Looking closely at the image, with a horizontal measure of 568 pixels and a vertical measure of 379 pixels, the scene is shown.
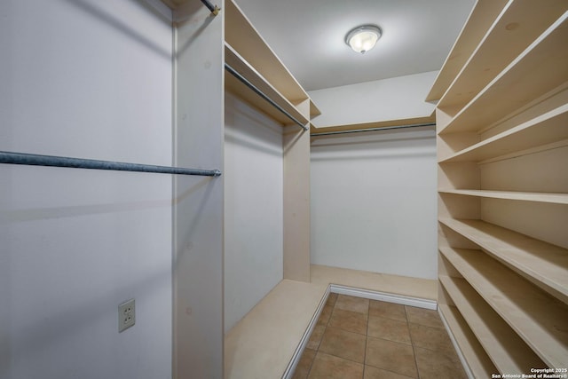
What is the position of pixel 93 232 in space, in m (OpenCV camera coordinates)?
(-0.72, 0.16, 0.80)

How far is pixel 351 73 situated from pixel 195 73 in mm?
1978

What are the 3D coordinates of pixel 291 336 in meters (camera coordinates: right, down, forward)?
(0.06, 1.08, 1.54)

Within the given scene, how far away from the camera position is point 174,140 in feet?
3.61

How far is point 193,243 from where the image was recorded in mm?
1051

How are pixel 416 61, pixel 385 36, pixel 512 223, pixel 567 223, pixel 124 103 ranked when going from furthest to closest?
1. pixel 416 61
2. pixel 385 36
3. pixel 512 223
4. pixel 567 223
5. pixel 124 103

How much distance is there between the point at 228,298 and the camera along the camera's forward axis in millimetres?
1573

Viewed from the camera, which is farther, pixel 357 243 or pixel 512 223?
pixel 357 243

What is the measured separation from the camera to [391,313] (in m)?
2.00

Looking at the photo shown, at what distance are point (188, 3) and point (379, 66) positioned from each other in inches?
77.0

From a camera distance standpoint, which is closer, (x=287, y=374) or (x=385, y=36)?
(x=287, y=374)

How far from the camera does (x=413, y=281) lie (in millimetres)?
2430

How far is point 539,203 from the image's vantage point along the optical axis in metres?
1.24

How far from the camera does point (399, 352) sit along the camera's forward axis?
1.53 meters

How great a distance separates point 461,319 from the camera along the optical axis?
174cm

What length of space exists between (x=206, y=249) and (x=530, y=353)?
174 centimetres

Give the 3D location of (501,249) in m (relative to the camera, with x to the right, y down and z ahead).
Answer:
(1.09, 0.30, 1.05)

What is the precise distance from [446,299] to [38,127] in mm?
2885

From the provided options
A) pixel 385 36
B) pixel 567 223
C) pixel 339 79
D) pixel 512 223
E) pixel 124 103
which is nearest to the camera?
pixel 124 103

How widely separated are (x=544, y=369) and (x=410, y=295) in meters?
1.24

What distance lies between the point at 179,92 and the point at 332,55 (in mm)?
1644

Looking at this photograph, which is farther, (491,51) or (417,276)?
(417,276)

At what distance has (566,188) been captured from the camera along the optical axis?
108 centimetres
